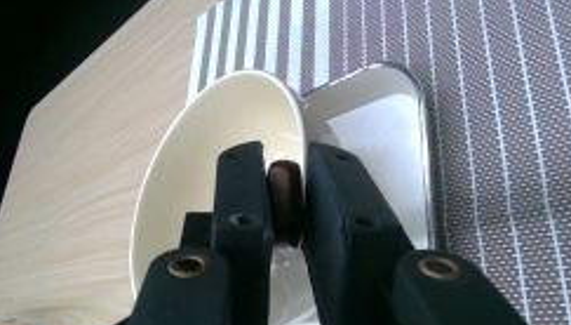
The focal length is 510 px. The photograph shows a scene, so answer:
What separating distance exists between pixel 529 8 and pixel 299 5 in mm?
158

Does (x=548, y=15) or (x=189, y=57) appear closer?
(x=548, y=15)

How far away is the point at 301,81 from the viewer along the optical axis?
12.28 inches

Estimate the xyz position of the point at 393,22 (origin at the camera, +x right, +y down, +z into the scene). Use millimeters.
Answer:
(56, -74, 273)

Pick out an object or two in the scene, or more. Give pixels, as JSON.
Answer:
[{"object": "bowl", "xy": [212, 151]}]

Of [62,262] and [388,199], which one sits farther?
[62,262]

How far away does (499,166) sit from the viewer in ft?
0.679

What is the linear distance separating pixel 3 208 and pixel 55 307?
33.8cm

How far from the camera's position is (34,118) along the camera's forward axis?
0.766 m

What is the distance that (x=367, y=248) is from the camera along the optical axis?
76 mm

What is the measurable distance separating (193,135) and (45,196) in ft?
1.384

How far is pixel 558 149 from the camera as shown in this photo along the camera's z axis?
0.194 metres

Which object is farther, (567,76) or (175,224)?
(175,224)

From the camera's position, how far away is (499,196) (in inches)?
7.99

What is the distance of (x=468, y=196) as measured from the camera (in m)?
0.212

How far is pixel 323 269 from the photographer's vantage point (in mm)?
88

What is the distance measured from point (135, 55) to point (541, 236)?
45.3 cm

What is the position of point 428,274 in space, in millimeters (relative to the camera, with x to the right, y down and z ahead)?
(18, 14, 69)
